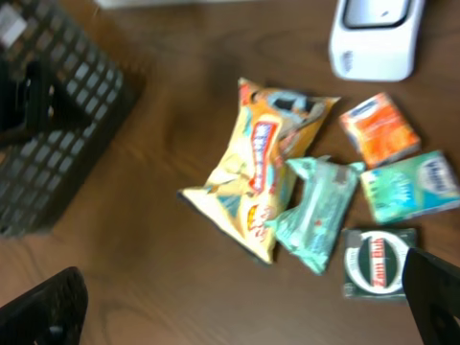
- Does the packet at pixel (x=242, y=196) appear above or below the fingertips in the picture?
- Above.
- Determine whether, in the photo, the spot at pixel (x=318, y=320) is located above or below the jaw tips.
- Below.
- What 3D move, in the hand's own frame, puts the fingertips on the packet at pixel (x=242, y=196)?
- Right 0.8 centimetres, down 10.6 centimetres, forward 24.5 centimetres.
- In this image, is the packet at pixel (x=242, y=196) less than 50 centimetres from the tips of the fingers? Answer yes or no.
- Yes.
